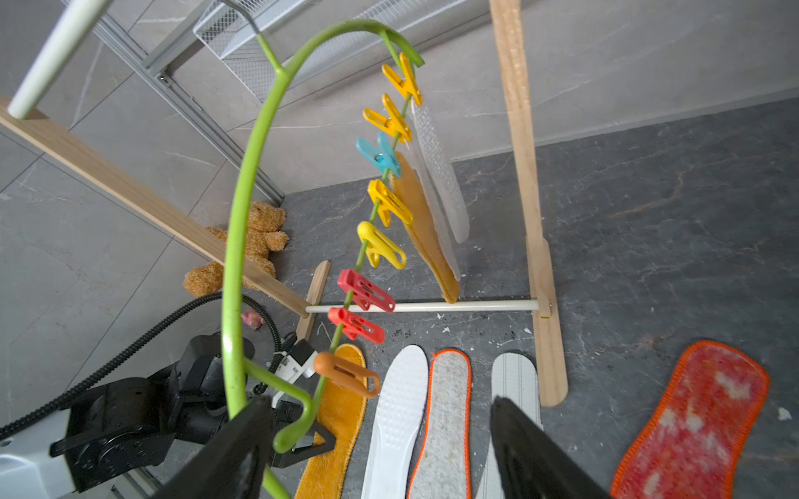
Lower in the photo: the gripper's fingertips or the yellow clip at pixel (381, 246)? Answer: The gripper's fingertips
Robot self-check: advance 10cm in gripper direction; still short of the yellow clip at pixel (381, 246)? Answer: Yes
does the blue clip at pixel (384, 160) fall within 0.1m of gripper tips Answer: No
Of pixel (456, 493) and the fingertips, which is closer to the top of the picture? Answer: The fingertips
